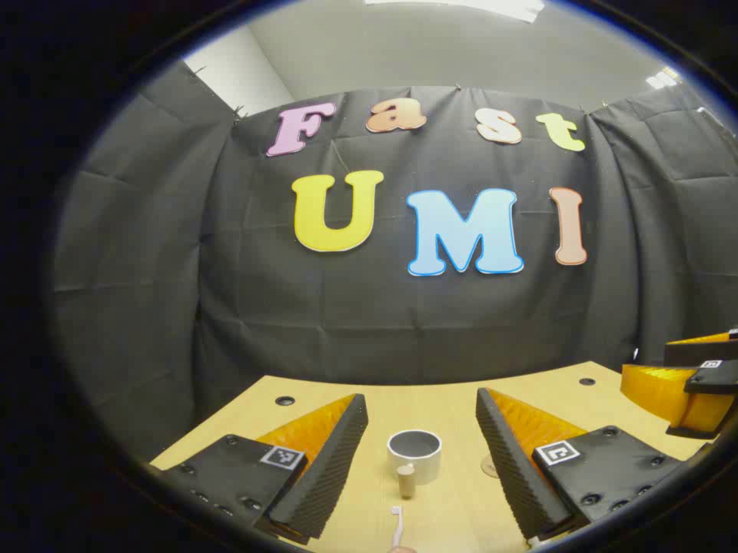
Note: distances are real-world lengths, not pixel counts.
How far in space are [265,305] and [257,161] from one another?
647 millimetres

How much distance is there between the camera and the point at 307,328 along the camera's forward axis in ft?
2.523

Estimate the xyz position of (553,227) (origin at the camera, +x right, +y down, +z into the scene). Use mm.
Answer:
(590, -192, 625)

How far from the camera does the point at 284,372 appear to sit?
30.75 inches

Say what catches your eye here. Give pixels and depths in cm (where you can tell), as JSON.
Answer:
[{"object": "thin pale toothbrush", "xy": [397, 526]}, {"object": "light wooden bench", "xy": [450, 399], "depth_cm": 55.2}, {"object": "white round cup", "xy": [414, 455]}]

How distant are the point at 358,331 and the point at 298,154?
0.753 metres

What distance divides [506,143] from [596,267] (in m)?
0.593

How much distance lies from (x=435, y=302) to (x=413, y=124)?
0.710 metres

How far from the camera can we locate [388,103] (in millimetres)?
727

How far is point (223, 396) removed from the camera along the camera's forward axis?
837mm

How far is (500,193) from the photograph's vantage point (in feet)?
2.164

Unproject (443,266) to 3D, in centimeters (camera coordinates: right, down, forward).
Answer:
(21.4, -3.5, 68.9)

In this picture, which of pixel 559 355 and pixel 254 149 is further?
pixel 254 149

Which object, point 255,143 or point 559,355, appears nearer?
point 559,355

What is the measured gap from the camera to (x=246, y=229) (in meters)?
0.827

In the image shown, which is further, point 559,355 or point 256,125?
point 256,125

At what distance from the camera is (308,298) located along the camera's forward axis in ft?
2.531

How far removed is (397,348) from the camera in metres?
0.715
